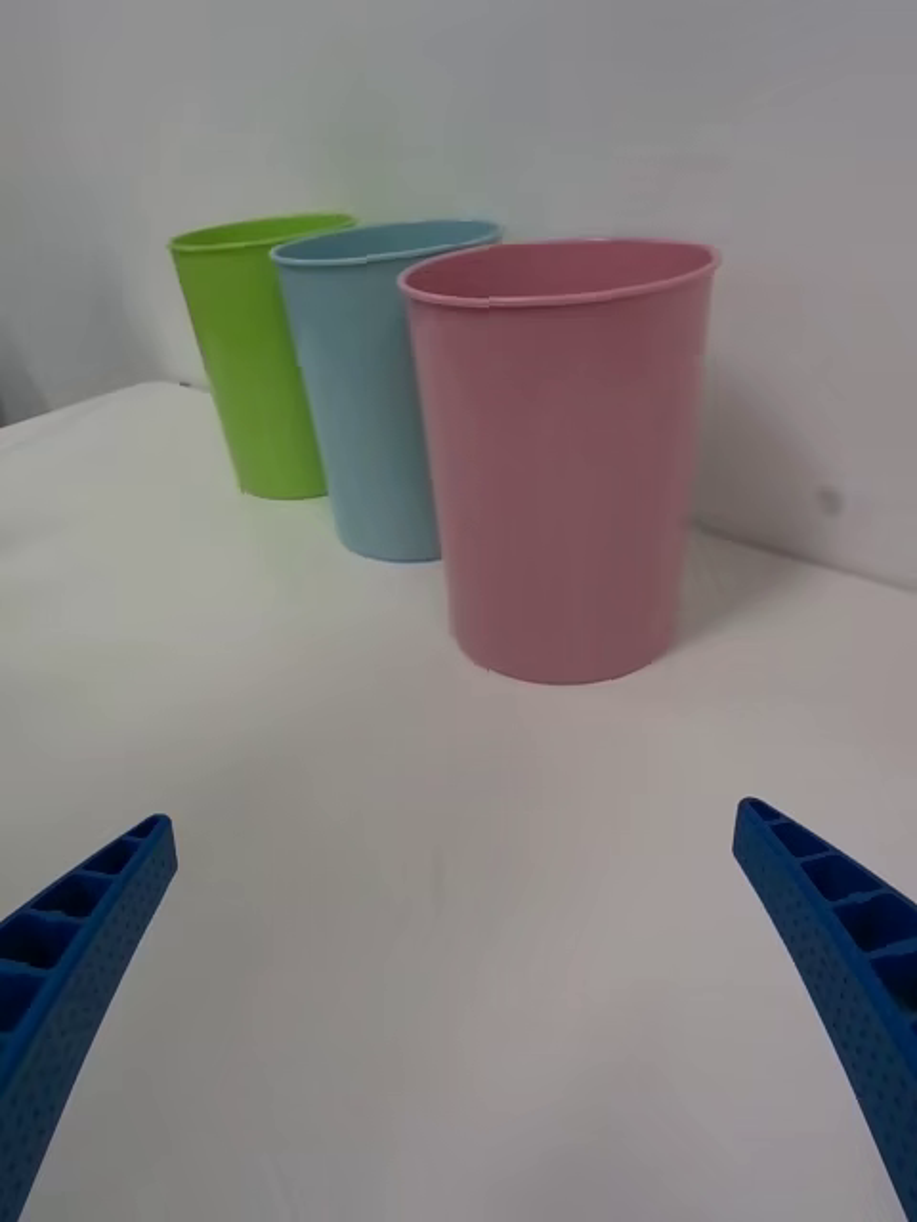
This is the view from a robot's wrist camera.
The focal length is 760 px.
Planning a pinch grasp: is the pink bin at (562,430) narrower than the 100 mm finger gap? no
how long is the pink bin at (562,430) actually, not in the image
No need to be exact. 264 mm
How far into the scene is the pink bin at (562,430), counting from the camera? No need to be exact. 355 mm
